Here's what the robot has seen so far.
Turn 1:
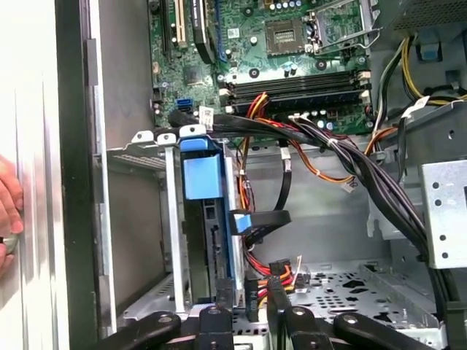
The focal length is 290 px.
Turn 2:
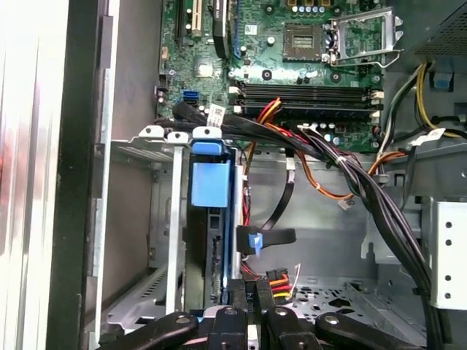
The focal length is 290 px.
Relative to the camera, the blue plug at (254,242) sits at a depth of 15 cm.
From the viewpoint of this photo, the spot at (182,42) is 32 cm away.
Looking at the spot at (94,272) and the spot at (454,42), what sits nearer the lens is the spot at (94,272).
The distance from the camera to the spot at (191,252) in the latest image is 18 cm.
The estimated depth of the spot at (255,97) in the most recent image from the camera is 31 cm.
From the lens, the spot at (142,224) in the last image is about 30 cm away.
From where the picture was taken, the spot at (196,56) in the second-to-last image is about 34 cm away.
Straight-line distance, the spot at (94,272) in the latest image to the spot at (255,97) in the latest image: 23 cm.
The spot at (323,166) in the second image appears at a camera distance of 33 cm.
